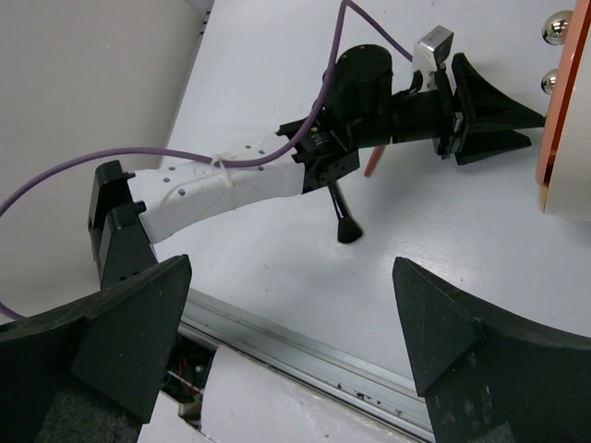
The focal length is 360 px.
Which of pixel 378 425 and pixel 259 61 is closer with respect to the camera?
pixel 378 425

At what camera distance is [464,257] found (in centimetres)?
45.3

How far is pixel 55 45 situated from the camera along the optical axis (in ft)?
2.313

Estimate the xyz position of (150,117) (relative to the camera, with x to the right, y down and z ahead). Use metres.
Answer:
(-0.372, -0.247, 0.878)

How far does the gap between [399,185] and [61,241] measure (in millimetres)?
702

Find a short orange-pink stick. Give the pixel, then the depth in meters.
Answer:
[371, 165], 0.551 meters

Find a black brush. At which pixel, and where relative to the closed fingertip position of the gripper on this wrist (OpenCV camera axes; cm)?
(343, 219), offset (6.5, -1.9, 40.0)

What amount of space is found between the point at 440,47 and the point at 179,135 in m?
0.616

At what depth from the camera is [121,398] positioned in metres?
0.095

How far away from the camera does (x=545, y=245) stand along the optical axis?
1.345 ft

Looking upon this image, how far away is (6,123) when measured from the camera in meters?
0.663

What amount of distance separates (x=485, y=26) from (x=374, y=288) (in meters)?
0.404

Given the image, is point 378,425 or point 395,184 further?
point 395,184

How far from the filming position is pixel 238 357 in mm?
595

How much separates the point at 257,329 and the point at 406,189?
0.329m

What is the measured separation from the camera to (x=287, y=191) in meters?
0.413

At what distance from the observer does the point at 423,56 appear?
43.9 centimetres

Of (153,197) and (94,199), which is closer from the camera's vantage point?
(153,197)

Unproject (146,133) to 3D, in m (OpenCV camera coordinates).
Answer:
(-0.382, -0.208, 0.875)
